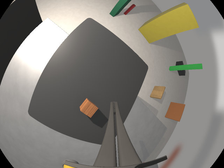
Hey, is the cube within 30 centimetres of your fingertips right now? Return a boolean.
True
